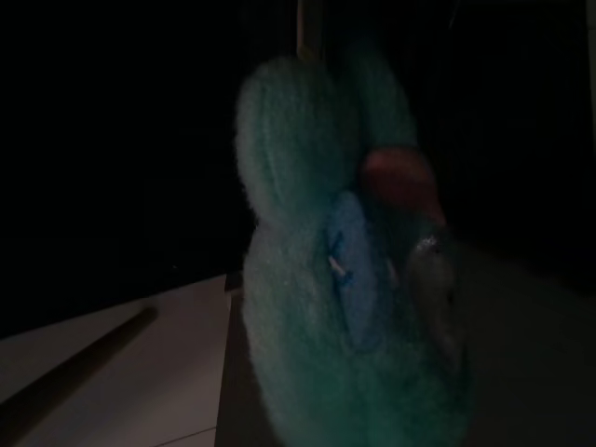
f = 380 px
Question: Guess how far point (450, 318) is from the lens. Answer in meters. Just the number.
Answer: 0.092

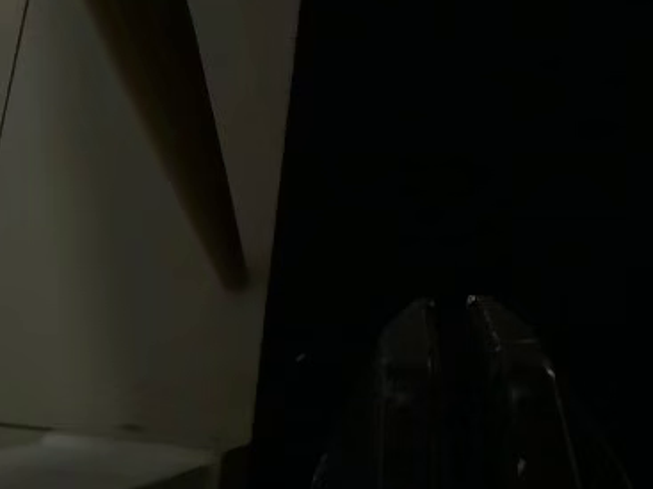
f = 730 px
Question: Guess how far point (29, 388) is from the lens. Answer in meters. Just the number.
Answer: 0.773

